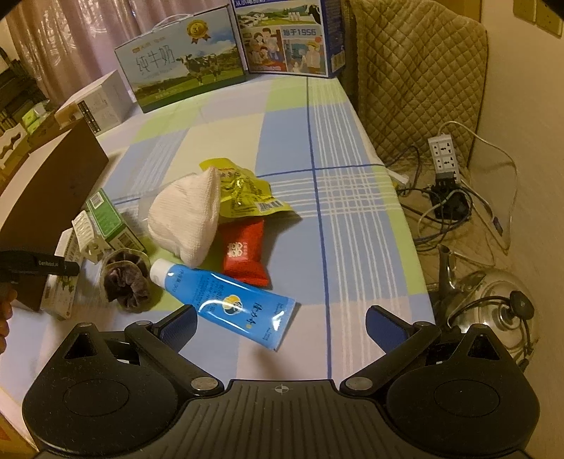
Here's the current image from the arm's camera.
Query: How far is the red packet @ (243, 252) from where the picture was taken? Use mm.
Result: About 234 mm.
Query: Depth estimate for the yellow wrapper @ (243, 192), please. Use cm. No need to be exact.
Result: 27 cm from the camera.
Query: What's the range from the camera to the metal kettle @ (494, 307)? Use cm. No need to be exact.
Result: Roughly 31 cm from the viewpoint.
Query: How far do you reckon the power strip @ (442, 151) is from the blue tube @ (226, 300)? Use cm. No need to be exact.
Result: The distance is about 72 cm.
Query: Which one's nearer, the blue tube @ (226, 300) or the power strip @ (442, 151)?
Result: It looks like the blue tube is nearer.
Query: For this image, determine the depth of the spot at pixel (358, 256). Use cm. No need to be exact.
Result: Roughly 24 cm from the viewpoint.
